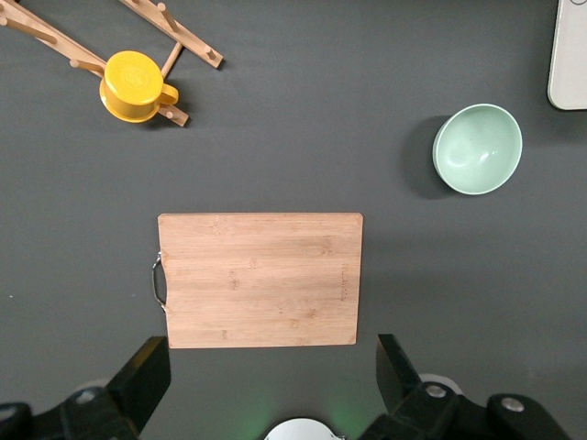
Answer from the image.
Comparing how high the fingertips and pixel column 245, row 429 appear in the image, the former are higher.
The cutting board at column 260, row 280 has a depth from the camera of 60 cm.
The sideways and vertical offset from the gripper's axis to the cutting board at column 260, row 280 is 5 cm left and 7 cm down.
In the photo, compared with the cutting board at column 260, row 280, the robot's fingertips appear lower.
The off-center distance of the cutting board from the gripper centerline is 5 cm left.
